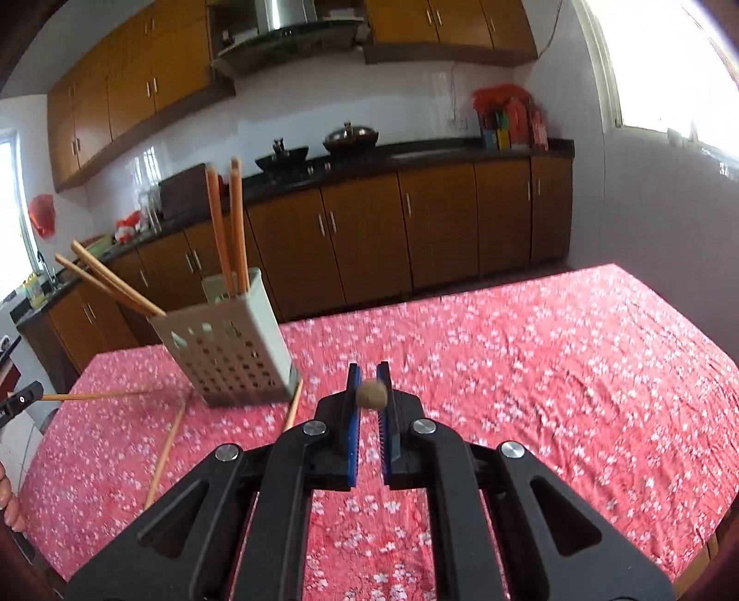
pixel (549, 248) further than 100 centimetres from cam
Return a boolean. True
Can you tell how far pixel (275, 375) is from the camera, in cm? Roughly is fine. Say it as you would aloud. Twenty-eight centimetres
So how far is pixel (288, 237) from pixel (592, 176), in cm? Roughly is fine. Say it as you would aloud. One hundred seventy-six centimetres
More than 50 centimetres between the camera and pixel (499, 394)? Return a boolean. False
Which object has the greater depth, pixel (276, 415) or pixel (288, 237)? Pixel (288, 237)
